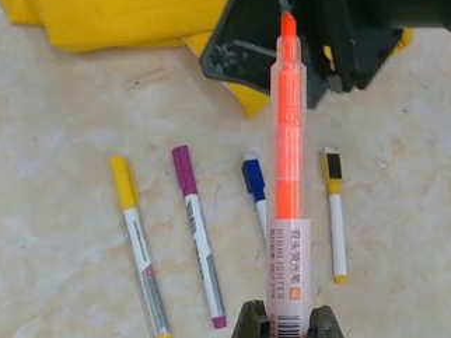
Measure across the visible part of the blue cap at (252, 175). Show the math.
Actual size: about 3.5 cm
Opposite edges: (248, 156), (259, 199)
Apparent size = sqrt((259 - 248)^2 + (199 - 156)^2) = 44 px
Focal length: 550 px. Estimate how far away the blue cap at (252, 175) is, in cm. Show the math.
Depth = focal length * actual size / apparent size = 550 * 3.5 / 44 = 43.8 cm
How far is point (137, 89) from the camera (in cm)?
42.5
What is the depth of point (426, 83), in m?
0.509
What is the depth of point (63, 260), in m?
0.371
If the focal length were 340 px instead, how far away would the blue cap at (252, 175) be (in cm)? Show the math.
Depth = focal length * actual size / apparent size = 340 * 3.5 / 44 = 27.0 cm
